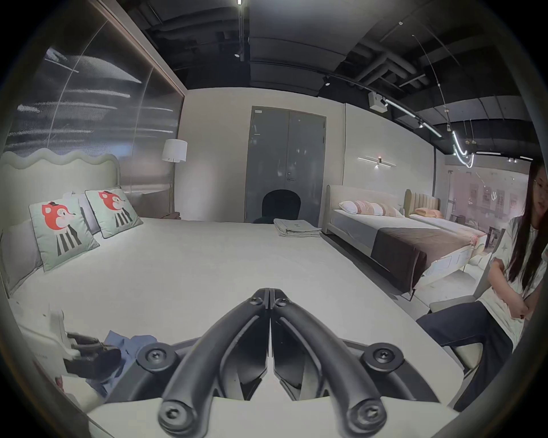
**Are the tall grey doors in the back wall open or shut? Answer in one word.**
Shut

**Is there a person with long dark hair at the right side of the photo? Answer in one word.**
Yes

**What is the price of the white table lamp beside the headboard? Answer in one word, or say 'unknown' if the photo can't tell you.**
Unknown

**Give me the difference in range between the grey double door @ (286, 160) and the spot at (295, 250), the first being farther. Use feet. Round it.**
6

